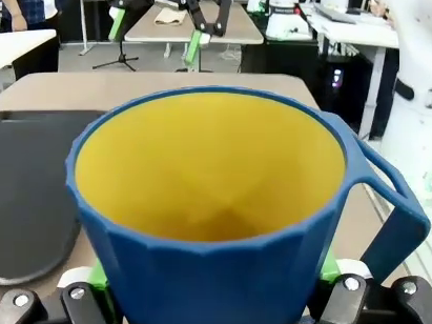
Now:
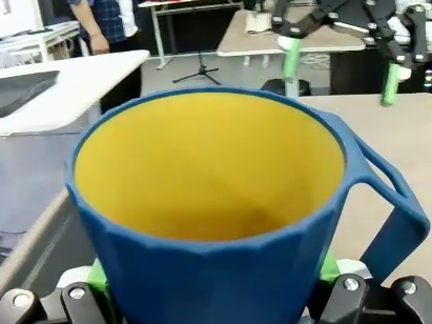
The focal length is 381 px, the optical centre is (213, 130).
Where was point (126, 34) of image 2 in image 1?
[46, 16]
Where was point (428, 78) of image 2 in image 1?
[336, 78]
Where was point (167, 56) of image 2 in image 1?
[90, 42]
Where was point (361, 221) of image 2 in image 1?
hidden
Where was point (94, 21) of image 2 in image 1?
[16, 2]
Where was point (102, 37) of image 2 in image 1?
[22, 18]
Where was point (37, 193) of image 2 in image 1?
out of view
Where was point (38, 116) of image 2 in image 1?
out of view
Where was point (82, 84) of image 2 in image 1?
out of view
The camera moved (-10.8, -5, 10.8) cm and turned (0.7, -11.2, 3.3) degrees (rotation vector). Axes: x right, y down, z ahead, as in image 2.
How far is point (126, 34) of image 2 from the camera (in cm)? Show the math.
Same point in image 1: (46, 16)
Lens distortion: too large to triangulate
Estimated depth: about 204.0 cm
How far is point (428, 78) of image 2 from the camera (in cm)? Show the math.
Same point in image 1: (336, 78)
Lens distortion: too large to triangulate
Estimated depth: about 225.2 cm
